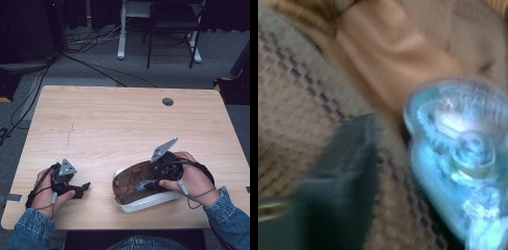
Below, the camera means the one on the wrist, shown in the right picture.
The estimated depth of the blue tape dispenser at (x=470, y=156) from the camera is 112 mm.
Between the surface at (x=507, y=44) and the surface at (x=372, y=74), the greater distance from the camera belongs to the surface at (x=372, y=74).
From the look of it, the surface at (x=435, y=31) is 154 mm from the camera.
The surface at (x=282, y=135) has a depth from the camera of 119 mm.
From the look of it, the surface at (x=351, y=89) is 123 mm from the camera.
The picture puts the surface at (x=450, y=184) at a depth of 110 mm.
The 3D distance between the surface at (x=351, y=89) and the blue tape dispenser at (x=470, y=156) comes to 45 mm.
